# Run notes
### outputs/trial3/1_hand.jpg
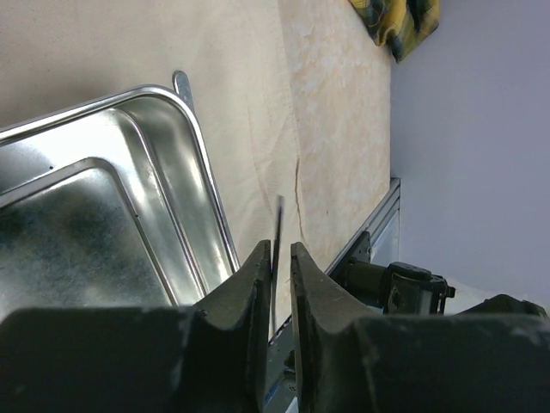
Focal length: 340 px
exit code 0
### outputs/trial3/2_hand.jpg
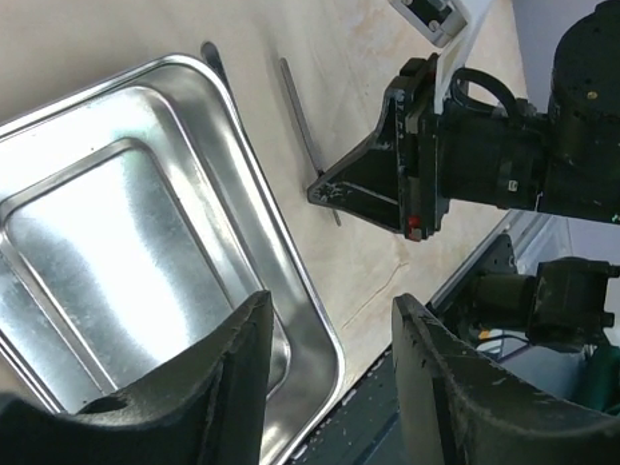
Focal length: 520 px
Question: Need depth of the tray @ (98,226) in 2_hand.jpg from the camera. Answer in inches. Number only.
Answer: 11.0

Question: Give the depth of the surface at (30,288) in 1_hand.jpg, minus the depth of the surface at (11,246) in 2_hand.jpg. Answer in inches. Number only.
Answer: -3.3

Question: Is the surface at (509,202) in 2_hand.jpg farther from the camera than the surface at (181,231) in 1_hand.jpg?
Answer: Yes.

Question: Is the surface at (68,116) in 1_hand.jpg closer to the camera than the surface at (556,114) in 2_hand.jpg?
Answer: Yes.

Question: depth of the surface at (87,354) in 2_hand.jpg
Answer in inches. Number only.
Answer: 10.9

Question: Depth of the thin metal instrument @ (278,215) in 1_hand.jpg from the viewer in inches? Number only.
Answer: 13.6

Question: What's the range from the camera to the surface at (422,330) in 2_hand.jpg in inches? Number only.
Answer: 4.3

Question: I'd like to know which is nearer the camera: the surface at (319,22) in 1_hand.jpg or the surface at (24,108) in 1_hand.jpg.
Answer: surface at (24,108) in 1_hand.jpg

